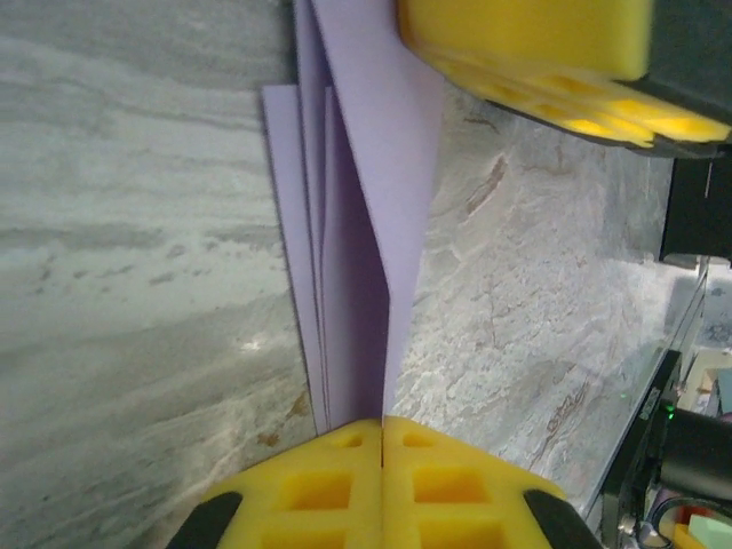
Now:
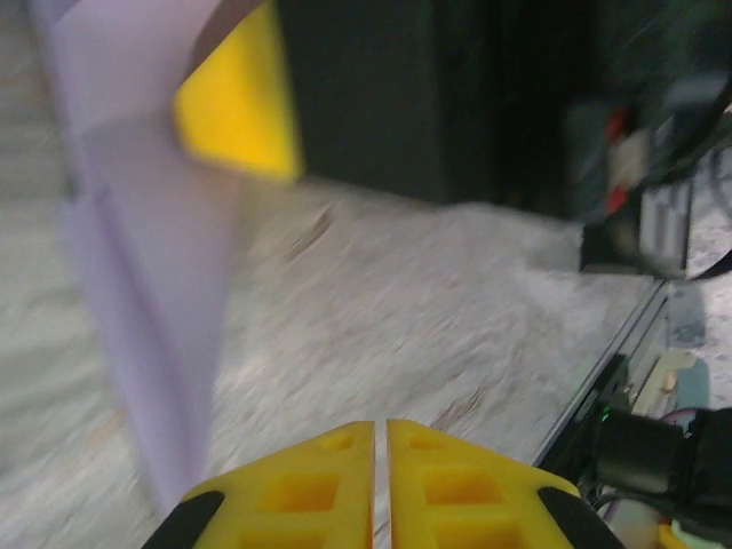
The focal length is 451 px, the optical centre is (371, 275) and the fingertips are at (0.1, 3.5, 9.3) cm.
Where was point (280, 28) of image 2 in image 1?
out of view
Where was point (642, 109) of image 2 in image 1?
out of view
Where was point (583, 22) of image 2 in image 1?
out of view
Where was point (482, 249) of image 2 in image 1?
[602, 227]
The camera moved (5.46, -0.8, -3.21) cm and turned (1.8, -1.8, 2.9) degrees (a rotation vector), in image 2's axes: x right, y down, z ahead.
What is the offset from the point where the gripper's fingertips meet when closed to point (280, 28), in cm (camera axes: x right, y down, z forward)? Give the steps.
Same point in image 1: out of view, so can't triangulate
Depth by eye ≈ 8.8 cm
Right of the camera = (x - centre x) × depth / focal length = (280 - 371) × 8.8 / 451 = -1.8 cm
Down from the camera = (y - centre y) × depth / focal length = (28 - 275) × 8.8 / 451 = -4.8 cm
From the fingertips = (right, down, depth) - fingertips = (-1.8, -4.8, 8.8) - (0.1, 3.5, 9.3) = (-1.9, -8.3, -0.5) cm
Between the fingers? no
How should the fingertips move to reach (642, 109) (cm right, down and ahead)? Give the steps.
Same point in image 1: out of view, so can't triangulate
Depth by eye ≈ 8.3 cm
Right of the camera = (x - centre x) × depth / focal length = (642 - 371) × 8.3 / 451 = 5.0 cm
Down from the camera = (y - centre y) × depth / focal length = (109 - 275) × 8.3 / 451 = -3.1 cm
From the fingertips = (right, down, depth) - fingertips = (5.0, -3.1, 8.3) - (0.1, 3.5, 9.3) = (4.9, -6.6, -1.0) cm
Between the fingers? no
